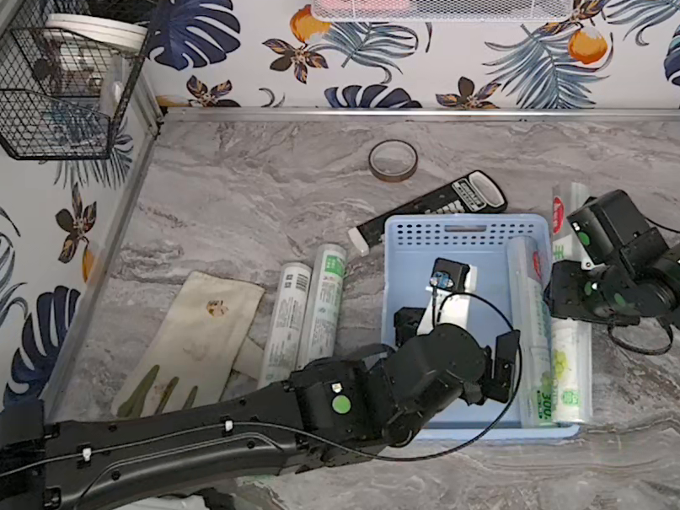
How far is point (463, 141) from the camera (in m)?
1.20
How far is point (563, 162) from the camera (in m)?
1.17
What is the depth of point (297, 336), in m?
0.91
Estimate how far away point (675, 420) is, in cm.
87.2
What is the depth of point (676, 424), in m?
0.87
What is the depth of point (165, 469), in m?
0.45
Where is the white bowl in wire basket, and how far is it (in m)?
(66, 36), 0.794 m
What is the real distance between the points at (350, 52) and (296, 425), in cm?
81.3
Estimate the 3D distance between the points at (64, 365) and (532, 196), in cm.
80.2
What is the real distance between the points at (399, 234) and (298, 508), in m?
0.41
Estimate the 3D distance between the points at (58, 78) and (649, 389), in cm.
100.1
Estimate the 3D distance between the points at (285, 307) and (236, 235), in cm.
20.0
